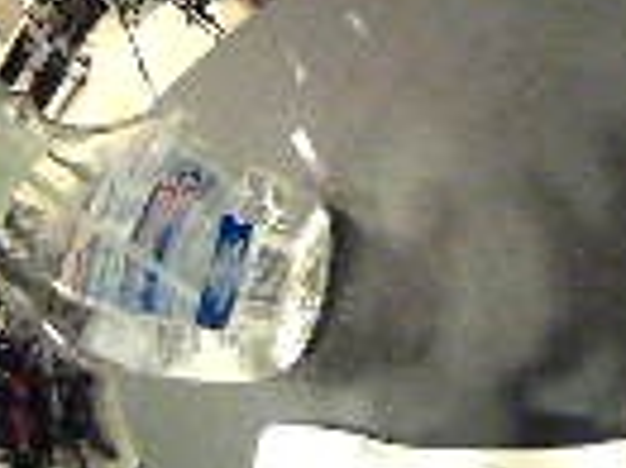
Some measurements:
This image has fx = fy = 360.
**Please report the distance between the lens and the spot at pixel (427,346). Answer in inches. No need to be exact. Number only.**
7

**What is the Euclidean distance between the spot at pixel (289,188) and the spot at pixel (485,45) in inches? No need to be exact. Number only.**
6

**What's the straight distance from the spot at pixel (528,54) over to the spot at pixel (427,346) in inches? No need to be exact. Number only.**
8

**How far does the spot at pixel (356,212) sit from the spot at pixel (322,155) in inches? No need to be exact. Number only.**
2

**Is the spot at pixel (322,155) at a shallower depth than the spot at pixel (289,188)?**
no

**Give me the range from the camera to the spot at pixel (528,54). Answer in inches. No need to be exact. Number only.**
7

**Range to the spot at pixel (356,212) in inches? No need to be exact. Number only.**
9

